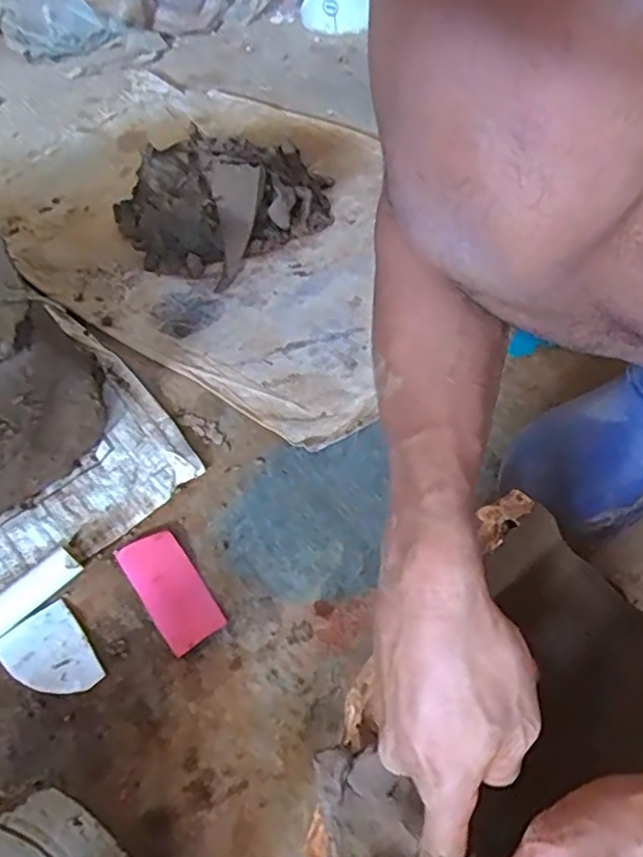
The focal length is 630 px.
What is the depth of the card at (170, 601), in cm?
49.2
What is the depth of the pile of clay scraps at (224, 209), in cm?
75.0
